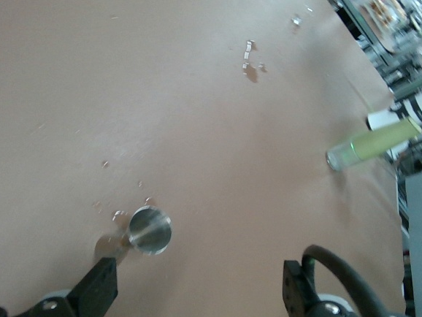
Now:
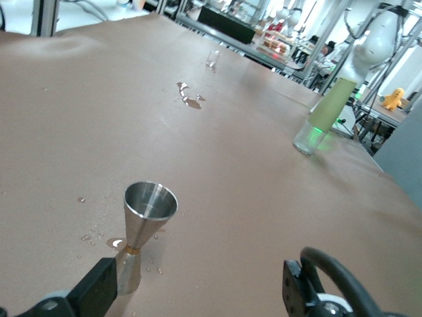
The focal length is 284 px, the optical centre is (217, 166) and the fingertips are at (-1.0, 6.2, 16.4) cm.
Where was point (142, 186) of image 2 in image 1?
[147, 212]
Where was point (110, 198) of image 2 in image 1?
[129, 169]
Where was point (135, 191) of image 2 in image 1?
[140, 215]
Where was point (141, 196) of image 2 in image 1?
[143, 218]
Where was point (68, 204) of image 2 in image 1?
[94, 164]
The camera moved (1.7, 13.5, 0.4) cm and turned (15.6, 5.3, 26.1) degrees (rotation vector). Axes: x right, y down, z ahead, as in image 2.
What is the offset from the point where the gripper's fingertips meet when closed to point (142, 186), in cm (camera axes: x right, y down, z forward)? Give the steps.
Match in image 1: (147, 212)
Lens distortion: small
With the camera's turn undone = (147, 212) rotated by (-15.6, -5.3, -26.1) degrees = (161, 334)
Shift in y = 334 − 186 = 148 px
Pixels from centre = 334 − 166 = 168 px
Depth = (focal length × move down − pixels from centre × move ahead) / shift = (284 × 13.5 − 168 × 0.4) / 148 = (3834 − 67.2) / 148 = 3766.8 / 148 = 25.5 cm
Right of the camera = (x − centre x) × depth / focal length = (142 − 217) × 25.5 / 284 = -6.7 cm
Down from the camera = (y − centre y) × depth / focal length = (186 − 166) × 25.5 / 284 = 1.8 cm
Offset = (right, down, depth) − fingertips = (-6.7, 1.8, 25.5) − (-1.0, 6.2, 16.4) = (-5.7, -4.4, 9.1) cm
Is that point where the fingertips would close? no
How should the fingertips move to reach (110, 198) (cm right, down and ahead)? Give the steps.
Match in image 1: (129, 169)
Lens distortion: small
With the camera's turn undone = (129, 169) rotated by (-15.6, -5.3, -26.1) degrees = (123, 297)
Shift in y = 297 − 198 = 99 px
Pixels from centre = 297 − 166 = 131 px
Depth = (focal length × move down − pixels from centre × move ahead) / shift = (284 × 13.5 − 131 × 0.4) / 99 = (3834 − 52.4) / 99 = 3781.6 / 99 = 38.2 cm
Right of the camera = (x − centre x) × depth / focal length = (110 − 217) × 38.2 / 284 = -14.4 cm
Down from the camera = (y − centre y) × depth / focal length = (198 − 166) × 38.2 / 284 = 4.3 cm
Offset = (right, down, depth) − fingertips = (-14.4, 4.3, 38.2) − (-1.0, 6.2, 16.4) = (-13.4, -1.9, 21.8) cm
Is that point where the fingertips would close? no
